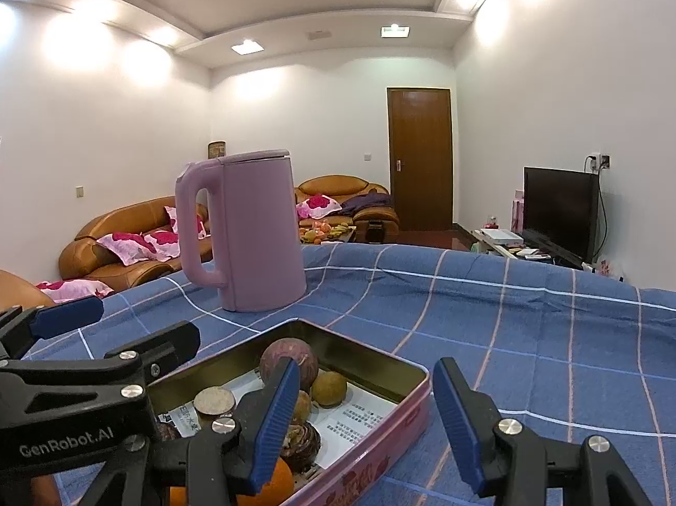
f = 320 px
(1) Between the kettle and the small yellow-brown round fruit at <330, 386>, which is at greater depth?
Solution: The kettle is deeper.
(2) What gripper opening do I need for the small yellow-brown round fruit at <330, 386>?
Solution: About 2.8 cm across.
